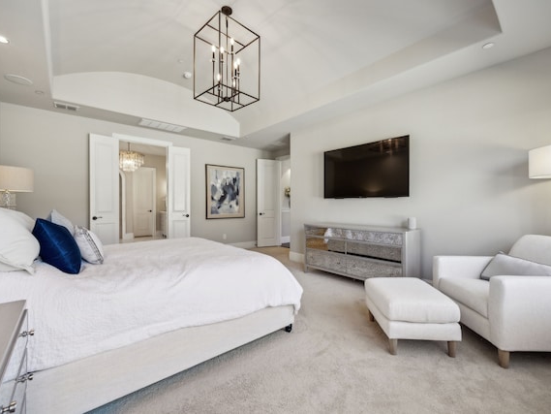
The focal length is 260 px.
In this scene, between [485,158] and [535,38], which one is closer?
[535,38]

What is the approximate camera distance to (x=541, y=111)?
2450 mm

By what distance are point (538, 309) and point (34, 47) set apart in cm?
450

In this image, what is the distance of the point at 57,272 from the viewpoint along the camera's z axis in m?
1.48

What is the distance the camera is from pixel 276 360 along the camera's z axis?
5.92ft

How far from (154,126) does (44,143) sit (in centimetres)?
157

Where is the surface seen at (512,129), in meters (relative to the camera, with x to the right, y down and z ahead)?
(2.46, -0.80, 2.61)

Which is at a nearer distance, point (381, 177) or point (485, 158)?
point (485, 158)

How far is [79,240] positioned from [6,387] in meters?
1.30

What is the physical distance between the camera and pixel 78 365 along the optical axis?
4.21 ft

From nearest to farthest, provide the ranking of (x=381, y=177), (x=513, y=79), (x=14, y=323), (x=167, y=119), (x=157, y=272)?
1. (x=14, y=323)
2. (x=157, y=272)
3. (x=513, y=79)
4. (x=381, y=177)
5. (x=167, y=119)

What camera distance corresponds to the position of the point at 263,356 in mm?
1852

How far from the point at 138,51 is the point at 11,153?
7.64 ft

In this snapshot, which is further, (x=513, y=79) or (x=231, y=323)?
(x=513, y=79)

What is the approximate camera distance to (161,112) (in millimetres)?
4407

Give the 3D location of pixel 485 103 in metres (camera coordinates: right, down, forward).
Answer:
(2.31, -1.14, 2.77)

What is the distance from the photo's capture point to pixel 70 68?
3.48 metres

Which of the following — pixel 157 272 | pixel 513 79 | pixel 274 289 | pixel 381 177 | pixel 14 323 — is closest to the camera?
pixel 14 323

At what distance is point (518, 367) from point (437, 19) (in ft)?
9.71

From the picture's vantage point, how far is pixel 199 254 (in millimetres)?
2213

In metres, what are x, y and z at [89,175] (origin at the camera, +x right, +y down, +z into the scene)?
(-2.98, -0.51, 4.23)

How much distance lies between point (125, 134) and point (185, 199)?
150 centimetres

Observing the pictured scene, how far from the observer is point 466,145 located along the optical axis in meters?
2.90
